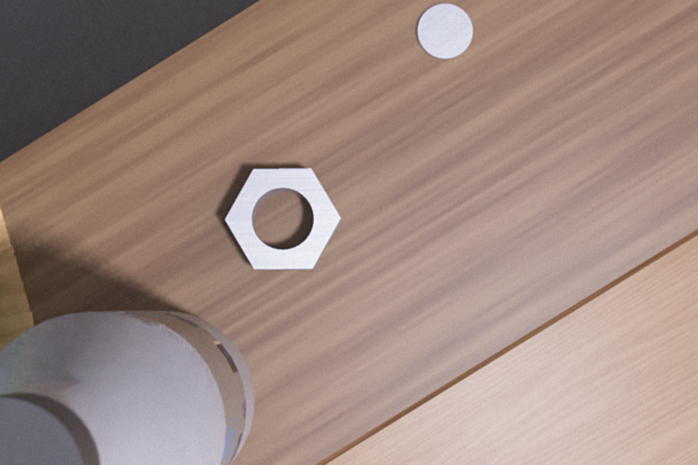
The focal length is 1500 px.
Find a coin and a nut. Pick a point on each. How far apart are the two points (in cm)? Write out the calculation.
Coin: pixel (445, 31), depth ~ 49.9 cm
Nut: pixel (263, 189), depth ~ 48.1 cm
Difference in the image plane ~ 8.0 cm
Depth difference = 49.9 - 48.1 = 1.8 cm
Distance = sqrt(difference in the image plane**2 + depth difference**2) = sqrt(8.0**2 + 1.8**2) = 8.2 cm
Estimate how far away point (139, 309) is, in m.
0.496
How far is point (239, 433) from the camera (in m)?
0.434
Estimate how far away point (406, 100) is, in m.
0.500
